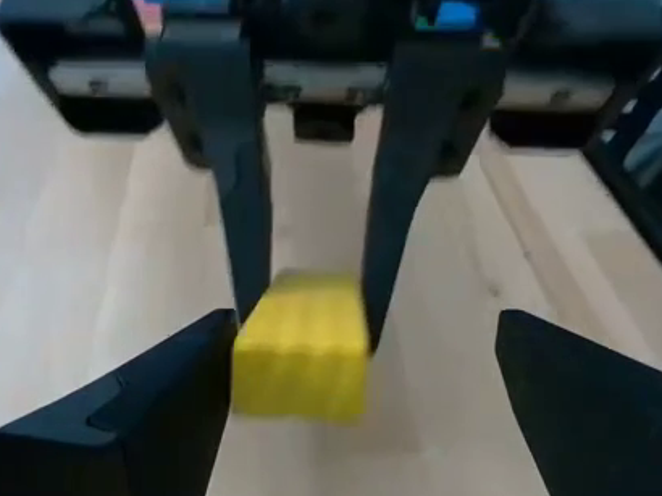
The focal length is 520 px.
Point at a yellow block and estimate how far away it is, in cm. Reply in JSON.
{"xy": [301, 344], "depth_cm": 9.7}
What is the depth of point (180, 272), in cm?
26.2
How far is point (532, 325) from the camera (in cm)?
9.4
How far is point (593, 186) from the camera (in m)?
0.367
